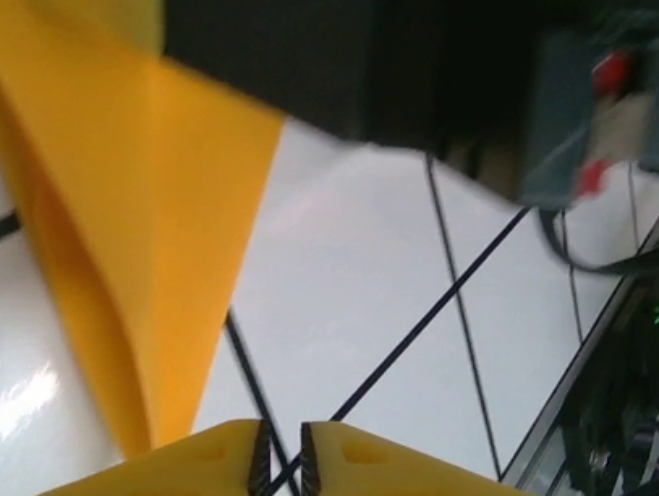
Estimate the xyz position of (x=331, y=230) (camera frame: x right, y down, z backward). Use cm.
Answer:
(0.0, -0.5, -19.1)

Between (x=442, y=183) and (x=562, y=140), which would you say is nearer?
(x=562, y=140)

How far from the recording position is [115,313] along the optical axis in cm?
13.6

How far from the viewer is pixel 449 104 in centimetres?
10.5

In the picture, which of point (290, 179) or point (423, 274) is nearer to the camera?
point (290, 179)

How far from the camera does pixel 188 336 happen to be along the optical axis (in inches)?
5.98

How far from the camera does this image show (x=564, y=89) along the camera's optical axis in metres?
0.083

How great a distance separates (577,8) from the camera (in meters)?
0.077

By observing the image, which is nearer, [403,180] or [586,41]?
[586,41]

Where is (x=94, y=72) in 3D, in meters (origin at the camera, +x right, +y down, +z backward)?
(-0.048, -0.036, -0.126)

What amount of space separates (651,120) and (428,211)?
14.2 centimetres

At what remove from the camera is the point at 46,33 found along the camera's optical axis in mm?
118

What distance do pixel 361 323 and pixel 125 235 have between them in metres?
0.093

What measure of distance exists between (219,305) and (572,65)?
0.339 feet

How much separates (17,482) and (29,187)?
5.9cm

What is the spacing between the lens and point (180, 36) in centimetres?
9.5

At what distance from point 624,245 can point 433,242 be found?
21.4cm

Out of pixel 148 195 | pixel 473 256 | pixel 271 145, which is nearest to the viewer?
pixel 148 195

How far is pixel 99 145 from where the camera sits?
0.424ft

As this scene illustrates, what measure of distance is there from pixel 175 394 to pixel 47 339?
0.035m

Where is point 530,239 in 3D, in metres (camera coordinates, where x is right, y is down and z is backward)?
(0.090, -0.004, -0.297)

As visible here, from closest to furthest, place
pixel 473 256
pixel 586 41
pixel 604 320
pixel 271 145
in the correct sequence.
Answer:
pixel 586 41 → pixel 271 145 → pixel 473 256 → pixel 604 320

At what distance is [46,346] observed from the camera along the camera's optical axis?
127mm
